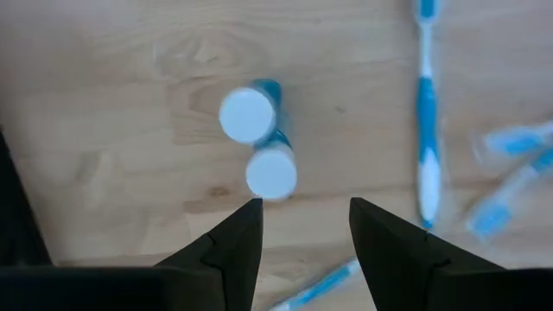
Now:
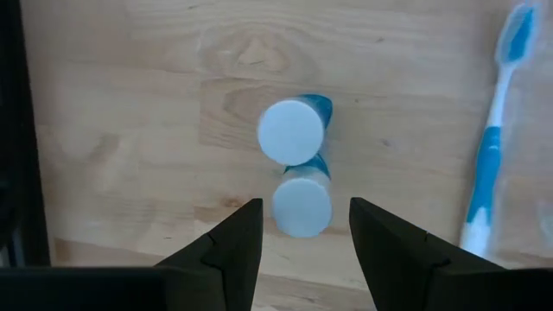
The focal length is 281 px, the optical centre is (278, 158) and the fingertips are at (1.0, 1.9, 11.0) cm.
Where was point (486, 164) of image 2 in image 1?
[425, 111]
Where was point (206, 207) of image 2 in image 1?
[195, 200]
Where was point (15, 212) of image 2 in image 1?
[15, 243]
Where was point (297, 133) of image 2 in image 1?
[253, 114]
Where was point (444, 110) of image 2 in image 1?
[381, 70]
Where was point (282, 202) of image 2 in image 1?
[253, 177]
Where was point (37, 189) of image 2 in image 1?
[30, 221]
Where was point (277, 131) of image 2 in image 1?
[237, 118]
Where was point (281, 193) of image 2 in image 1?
[251, 170]
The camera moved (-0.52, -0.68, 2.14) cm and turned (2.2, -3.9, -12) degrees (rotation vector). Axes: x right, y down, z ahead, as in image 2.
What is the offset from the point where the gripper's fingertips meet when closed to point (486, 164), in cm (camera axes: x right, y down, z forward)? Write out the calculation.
Same point in image 1: (425, 111)
Lens distortion: small
Without the rotation = (425, 111) rotated by (-2.2, 3.9, 12) degrees = (455, 155)
Disparity in x = 455 - 486 = -31 px
Pixels from centre = 455 - 278 = 177 px
Depth = (focal length * move right - pixels from centre * move ahead) / disparity = (281 * (-0.52) - 177 * 2.14) / (-31) = (-146.12 - 378.78) / (-31) = -524.9 / (-31) = 16.9 cm
Right of the camera = (x - centre x) * depth / focal length = (486 - 278) * 16.9 / 281 = 12.5 cm
Down from the camera = (y - centre y) * depth / focal length = (164 - 158) * 16.9 / 281 = 0.4 cm
Offset = (right, down, depth) - fingertips = (12.5, 0.4, 16.9) - (1.0, 1.9, 11.0) = (11.5, -1.5, 5.9) cm
Between the fingers? no
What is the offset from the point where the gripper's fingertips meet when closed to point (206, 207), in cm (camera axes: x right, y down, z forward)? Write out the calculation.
Same point in image 1: (195, 200)
Lens distortion: small
Without the rotation = (195, 200) rotated by (-2.2, 3.9, 12) degrees = (207, 194)
Disparity in y = 194 - 207 = -13 px
Pixels from centre = 194 - 158 = 36 px
Depth = (focal length * move down - pixels from centre * move ahead) / disparity = (281 * (-0.68) - 36 * 2.14) / (-13) = (-191.08 - 77.04) / (-13) = -268.12 / (-13) = 20.6 cm
Right of the camera = (x - centre x) * depth / focal length = (206 - 278) * 20.6 / 281 = -5.3 cm
Down from the camera = (y - centre y) * depth / focal length = (207 - 158) * 20.6 / 281 = 3.6 cm
Offset = (right, down, depth) - fingertips = (-5.3, 3.6, 20.6) - (1.0, 1.9, 11.0) = (-6.3, 1.7, 9.6) cm
Between the fingers? no
